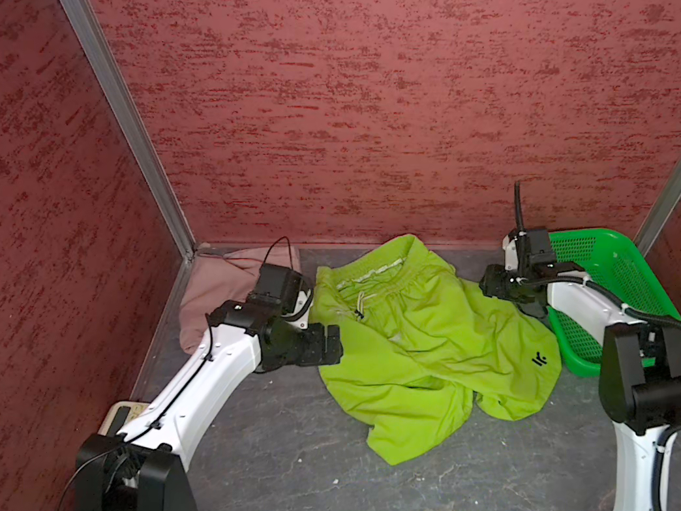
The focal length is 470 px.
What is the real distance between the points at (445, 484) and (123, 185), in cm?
88.0
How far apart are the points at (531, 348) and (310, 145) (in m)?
0.652
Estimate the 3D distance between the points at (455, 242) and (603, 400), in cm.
70.0
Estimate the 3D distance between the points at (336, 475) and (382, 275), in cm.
49.2
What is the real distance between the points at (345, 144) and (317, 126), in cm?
7.0
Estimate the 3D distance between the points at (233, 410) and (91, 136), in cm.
58.3
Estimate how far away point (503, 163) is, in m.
1.066
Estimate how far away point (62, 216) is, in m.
0.798
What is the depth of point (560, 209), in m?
1.177
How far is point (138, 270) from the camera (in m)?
1.045
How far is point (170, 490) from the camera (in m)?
0.423
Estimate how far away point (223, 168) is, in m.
1.084
